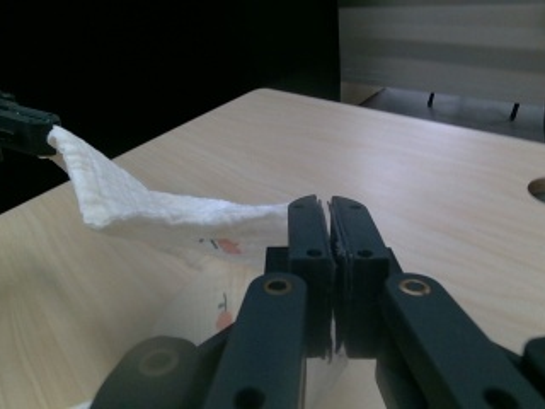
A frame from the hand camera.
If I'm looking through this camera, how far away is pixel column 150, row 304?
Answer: ~33.2 cm.
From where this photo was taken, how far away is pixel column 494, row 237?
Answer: ~30.8 cm.
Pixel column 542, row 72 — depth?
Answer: ~124.2 cm.
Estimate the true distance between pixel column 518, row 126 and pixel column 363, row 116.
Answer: ~149.9 cm.
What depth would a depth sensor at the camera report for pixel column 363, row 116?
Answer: ~55.2 cm.
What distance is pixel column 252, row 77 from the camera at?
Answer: ~118.3 cm.
